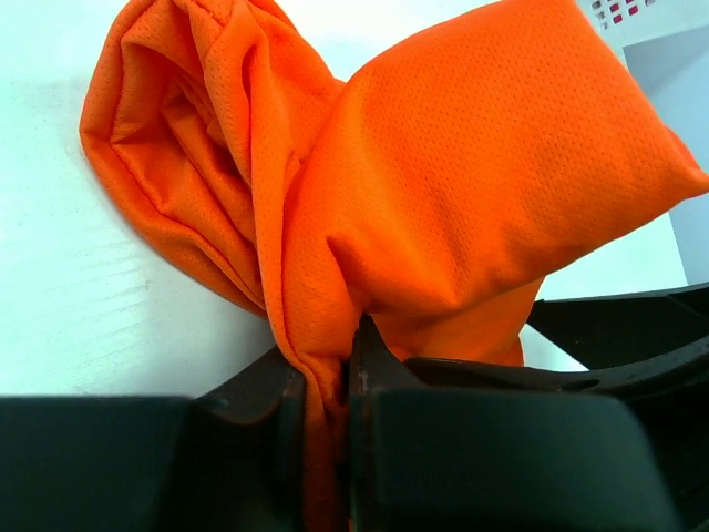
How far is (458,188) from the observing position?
0.104 m

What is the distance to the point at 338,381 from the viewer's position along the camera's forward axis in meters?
0.101

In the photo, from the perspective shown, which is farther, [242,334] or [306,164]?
[242,334]

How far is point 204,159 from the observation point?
0.118 meters

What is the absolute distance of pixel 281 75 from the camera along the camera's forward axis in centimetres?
12.2

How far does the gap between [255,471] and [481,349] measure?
0.437 feet

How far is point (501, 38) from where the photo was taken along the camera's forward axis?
3.91 inches

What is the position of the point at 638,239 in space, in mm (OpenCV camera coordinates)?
(306, -35, 452)

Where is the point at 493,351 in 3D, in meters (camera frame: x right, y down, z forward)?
(0.061, 0.033, 0.181)

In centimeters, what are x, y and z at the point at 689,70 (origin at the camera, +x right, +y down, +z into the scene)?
(42.9, -25.6, 54.0)

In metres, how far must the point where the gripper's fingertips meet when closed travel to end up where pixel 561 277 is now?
0.218

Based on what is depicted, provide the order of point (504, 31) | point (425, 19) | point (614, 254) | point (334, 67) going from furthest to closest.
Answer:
point (614, 254) > point (425, 19) > point (334, 67) > point (504, 31)

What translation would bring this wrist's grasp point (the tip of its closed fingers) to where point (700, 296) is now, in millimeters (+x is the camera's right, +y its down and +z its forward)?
(145, -8, 20)

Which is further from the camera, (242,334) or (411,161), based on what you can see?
(242,334)

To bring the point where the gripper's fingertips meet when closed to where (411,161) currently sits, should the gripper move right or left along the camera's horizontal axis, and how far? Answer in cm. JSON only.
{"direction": "right", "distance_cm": 2.1}

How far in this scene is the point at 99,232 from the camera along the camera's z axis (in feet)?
0.372

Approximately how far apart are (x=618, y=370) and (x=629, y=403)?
1.5 cm

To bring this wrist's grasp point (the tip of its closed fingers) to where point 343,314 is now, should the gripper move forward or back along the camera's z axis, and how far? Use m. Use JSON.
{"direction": "back", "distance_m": 0.045}

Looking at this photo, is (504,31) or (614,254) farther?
(614,254)

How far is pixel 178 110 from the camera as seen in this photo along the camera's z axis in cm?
11.9

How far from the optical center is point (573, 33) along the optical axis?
0.312 ft

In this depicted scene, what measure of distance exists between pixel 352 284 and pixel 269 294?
21 mm

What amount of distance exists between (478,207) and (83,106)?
102 millimetres

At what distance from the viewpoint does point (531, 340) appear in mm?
259

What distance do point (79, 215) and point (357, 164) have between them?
0.239 feet

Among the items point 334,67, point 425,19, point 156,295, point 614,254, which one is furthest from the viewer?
point 614,254

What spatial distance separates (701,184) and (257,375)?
0.108 metres
